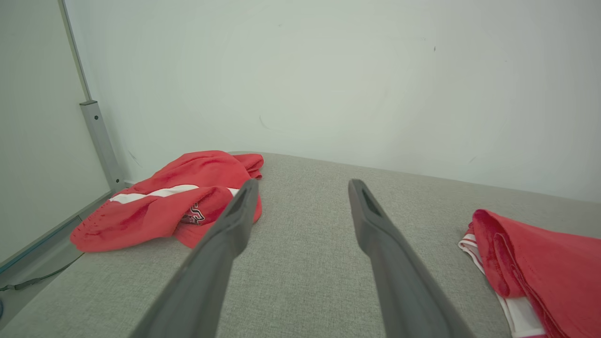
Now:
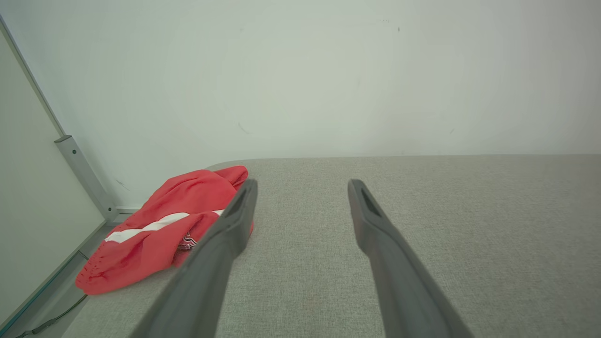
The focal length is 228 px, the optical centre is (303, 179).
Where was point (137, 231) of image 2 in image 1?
[144, 195]
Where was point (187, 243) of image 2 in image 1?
[193, 214]
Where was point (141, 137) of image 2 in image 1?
[163, 114]
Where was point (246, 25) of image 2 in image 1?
[286, 22]
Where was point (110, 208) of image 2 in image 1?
[117, 180]
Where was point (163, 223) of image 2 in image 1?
[172, 191]
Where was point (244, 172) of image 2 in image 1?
[260, 160]
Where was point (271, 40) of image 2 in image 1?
[308, 40]
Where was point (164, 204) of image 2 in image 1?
[176, 176]
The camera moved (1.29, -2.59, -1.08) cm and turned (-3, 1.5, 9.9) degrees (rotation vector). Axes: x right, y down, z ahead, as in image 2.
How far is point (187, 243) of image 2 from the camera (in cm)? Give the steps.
Match in image 1: (193, 214)
Lens distortion: small
Corrected for the turn = (193, 214) rotated by (3, -1.5, -9.9) degrees = (193, 221)
Shift in y = 221 - 243 = -22 px
Pixels from centre = 221 - 179 = 42 px
Depth = (focal length * move down - pixels from centre * move ahead) / shift = (228 * (-2.59) - 42 * (-1.08)) / (-22) = (-590.52 - (-45.36)) / (-22) = -545.16 / (-22) = 24.8 cm
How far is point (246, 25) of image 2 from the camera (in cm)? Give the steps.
Match in image 1: (286, 22)
Lens distortion: small
Corrected for the turn = (286, 22) rotated by (3, -1.5, -9.9) degrees = (250, 9)
Shift in y = 9 - 25 = -16 px
Pixels from centre = 9 - 179 = -170 px
Depth = (focal length * move down - pixels from centre * move ahead) / shift = (228 * (-2.59) - (-170) * (-1.08)) / (-16) = (-590.52 - 183.6) / (-16) = -774.12 / (-16) = 48.4 cm
